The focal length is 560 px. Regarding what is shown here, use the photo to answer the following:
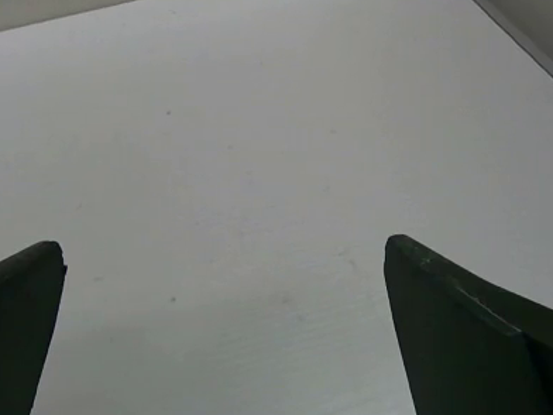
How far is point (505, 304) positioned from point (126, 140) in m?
0.321

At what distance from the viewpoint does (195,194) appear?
34.5 centimetres

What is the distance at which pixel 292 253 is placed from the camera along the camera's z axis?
313mm

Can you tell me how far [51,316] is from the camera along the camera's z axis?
138mm

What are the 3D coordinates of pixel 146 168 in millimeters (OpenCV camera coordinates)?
(-86, -26, 361)

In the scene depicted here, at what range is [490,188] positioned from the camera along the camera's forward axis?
0.334 m

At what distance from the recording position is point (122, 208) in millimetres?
341

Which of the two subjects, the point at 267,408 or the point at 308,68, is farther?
the point at 308,68

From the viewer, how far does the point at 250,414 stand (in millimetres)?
260

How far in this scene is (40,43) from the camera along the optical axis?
0.463 metres

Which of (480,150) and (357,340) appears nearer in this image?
(357,340)

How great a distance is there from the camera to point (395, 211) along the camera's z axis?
1.073 ft

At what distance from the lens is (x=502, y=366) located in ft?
0.279

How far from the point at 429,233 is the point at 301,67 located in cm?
17.0

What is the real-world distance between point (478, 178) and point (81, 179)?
0.817 feet

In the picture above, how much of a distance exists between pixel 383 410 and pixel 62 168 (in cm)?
24.8

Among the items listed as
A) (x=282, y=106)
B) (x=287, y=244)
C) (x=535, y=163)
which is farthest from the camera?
(x=282, y=106)

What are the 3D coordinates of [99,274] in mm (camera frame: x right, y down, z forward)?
(-100, 38, 311)

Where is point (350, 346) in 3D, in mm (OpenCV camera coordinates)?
(36, 67, 277)

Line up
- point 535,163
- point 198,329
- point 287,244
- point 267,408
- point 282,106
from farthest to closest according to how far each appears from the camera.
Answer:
point 282,106
point 535,163
point 287,244
point 198,329
point 267,408

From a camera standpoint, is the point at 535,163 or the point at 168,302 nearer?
the point at 168,302

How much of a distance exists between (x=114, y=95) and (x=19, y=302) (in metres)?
0.319

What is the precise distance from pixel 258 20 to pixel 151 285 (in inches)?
10.15
